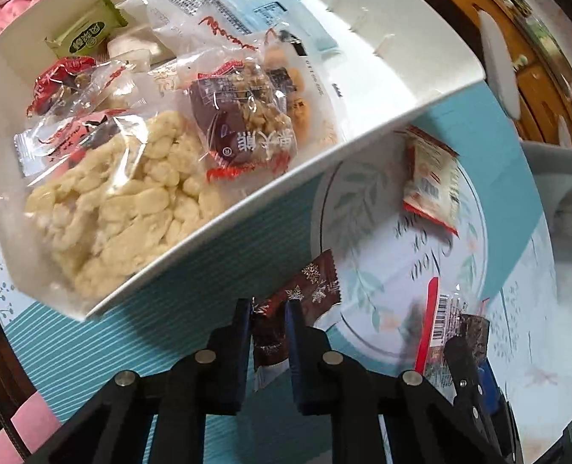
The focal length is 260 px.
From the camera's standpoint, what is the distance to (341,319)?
0.168m

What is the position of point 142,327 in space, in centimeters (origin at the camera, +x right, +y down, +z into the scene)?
(-8.9, 5.9, 13.8)

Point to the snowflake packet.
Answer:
[300, 294]

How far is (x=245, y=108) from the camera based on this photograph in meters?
0.094

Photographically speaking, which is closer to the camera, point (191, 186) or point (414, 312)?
point (191, 186)

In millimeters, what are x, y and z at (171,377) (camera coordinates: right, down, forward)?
(-32, 42, 62)

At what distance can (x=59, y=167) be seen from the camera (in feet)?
0.266

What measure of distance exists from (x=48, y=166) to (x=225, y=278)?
0.121m

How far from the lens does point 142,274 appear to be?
0.067m

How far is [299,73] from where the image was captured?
0.123m

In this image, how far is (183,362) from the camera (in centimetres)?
6.9

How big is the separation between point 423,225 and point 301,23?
190mm

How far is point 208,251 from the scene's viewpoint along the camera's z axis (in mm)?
152

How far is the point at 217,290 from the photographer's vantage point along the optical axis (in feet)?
0.497

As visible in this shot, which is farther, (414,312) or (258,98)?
(414,312)

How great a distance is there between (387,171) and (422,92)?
9.3 centimetres

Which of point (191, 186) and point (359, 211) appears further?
point (359, 211)

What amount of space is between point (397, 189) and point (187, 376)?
187 millimetres
